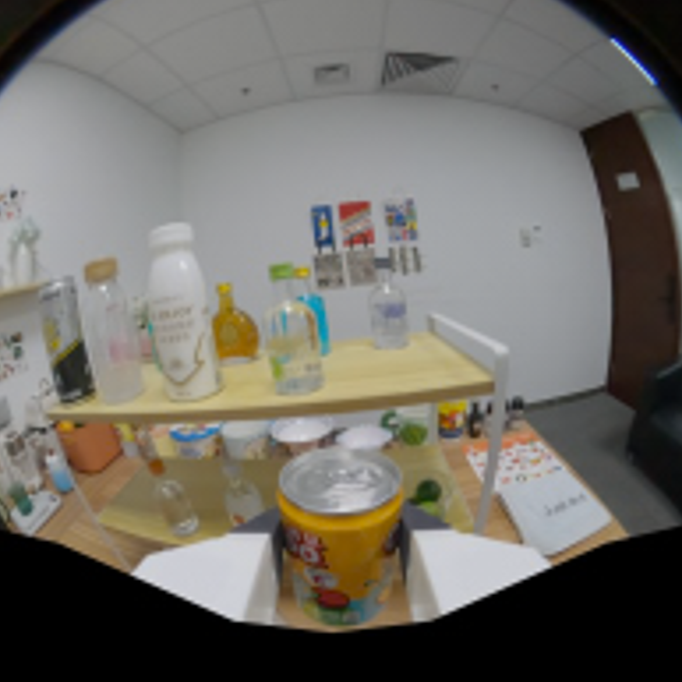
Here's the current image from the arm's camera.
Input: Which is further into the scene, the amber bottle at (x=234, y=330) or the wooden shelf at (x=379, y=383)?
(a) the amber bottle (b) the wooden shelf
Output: (a) the amber bottle
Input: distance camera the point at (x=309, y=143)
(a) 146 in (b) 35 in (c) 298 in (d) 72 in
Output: (d) 72 in
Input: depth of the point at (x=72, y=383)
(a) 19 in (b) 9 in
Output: (b) 9 in
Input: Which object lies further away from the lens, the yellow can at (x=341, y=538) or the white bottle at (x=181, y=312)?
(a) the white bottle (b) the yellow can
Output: (a) the white bottle
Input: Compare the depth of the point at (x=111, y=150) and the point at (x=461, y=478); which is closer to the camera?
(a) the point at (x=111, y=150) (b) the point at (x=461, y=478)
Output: (b) the point at (x=461, y=478)
